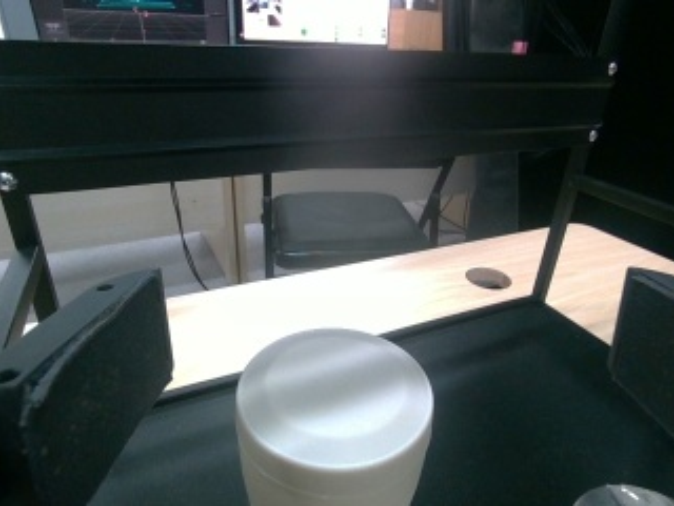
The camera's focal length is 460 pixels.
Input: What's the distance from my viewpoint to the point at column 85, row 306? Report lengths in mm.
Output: 75 mm
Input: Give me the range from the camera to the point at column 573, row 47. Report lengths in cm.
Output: 154.5 cm
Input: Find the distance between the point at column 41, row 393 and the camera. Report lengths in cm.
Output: 5.8 cm
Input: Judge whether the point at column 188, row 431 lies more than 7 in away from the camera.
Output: yes
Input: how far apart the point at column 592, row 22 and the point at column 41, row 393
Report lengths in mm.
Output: 1961 mm
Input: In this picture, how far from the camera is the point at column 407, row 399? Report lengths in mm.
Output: 146 mm
